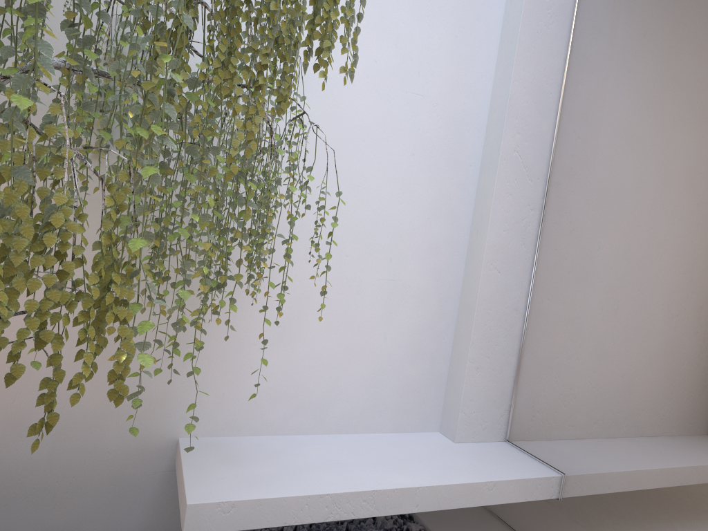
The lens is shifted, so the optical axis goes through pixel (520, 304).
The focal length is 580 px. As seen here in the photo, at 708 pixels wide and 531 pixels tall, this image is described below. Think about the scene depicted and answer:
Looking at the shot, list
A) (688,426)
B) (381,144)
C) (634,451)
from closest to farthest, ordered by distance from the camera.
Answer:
(688,426), (634,451), (381,144)

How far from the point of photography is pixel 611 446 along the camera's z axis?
233cm

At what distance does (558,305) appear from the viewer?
2.74 m

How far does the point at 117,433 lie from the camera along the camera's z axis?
7.37 ft

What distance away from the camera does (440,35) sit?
9.02 ft

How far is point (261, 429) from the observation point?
252 centimetres

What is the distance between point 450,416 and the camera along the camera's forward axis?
2898 mm

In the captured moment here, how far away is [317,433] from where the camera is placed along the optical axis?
8.71 ft

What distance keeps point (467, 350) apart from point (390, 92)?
4.13 feet

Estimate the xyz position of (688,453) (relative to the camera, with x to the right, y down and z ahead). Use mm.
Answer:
(601, 515, 2008)

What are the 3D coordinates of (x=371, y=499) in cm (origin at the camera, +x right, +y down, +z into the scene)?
(-51, 70, 210)

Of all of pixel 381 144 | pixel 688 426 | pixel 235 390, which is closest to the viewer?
pixel 688 426

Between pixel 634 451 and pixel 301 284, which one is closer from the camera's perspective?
pixel 634 451

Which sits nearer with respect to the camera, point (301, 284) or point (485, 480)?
point (485, 480)

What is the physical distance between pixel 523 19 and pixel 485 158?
0.66m

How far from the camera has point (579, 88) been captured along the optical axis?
279cm

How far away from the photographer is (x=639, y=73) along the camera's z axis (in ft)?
8.03

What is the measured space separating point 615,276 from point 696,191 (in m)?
0.49

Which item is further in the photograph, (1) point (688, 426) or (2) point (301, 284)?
(2) point (301, 284)

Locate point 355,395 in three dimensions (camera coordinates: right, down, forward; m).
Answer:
(-0.75, 0.42, 2.73)

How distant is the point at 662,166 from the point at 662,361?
2.48ft

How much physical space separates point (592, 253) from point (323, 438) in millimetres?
1452

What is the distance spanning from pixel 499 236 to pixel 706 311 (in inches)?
45.8
